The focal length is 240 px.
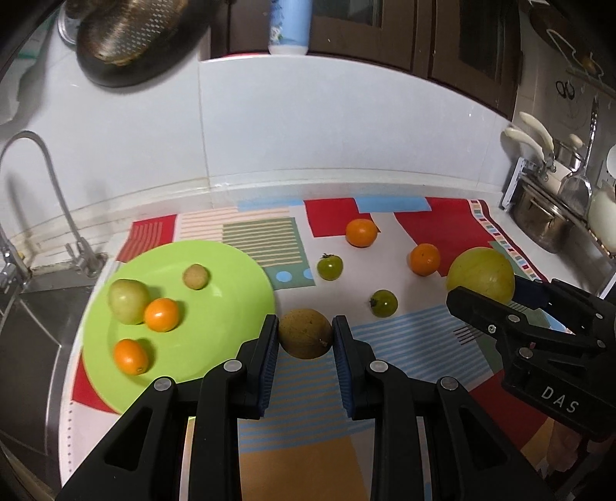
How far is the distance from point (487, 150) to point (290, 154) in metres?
0.462

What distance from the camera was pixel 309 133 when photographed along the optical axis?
32.3 centimetres

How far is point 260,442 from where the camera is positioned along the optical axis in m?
0.138

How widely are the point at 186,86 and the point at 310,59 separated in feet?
0.577

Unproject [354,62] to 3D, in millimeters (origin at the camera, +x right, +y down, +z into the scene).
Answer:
(72, -294, 251)

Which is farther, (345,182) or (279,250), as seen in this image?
(345,182)

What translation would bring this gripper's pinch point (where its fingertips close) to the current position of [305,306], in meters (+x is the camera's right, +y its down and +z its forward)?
(0.000, 0.011, 0.109)

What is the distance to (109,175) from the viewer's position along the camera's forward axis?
274mm

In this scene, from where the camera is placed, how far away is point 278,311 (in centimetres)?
23.4

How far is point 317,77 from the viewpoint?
0.861 ft

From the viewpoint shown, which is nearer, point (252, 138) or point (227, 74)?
point (227, 74)

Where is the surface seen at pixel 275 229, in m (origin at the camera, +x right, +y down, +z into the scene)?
(-0.042, -0.046, 0.331)

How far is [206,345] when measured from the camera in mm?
193

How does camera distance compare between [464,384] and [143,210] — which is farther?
[143,210]

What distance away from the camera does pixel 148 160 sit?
285 mm

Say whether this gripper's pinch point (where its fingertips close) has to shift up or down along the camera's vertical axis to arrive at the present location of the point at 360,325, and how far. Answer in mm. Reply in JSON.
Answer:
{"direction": "down", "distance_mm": 28}

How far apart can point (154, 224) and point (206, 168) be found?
12.3 centimetres

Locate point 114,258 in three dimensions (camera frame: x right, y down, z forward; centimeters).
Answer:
(-29.7, -0.5, 28.0)

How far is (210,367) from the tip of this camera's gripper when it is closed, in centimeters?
10.7

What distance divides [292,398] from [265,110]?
350mm

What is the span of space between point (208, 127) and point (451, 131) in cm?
43.7

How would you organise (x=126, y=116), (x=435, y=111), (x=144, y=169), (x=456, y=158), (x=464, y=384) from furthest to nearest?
(x=456, y=158) > (x=435, y=111) > (x=144, y=169) > (x=126, y=116) > (x=464, y=384)

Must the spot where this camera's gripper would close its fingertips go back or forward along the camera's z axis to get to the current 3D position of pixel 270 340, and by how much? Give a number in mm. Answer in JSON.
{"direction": "back", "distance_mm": 33}

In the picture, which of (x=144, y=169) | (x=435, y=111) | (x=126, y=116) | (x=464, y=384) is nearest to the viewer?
(x=464, y=384)

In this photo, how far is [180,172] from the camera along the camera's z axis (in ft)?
1.037

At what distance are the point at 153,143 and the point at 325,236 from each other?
0.985ft

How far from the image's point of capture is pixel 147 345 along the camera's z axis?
0.184m
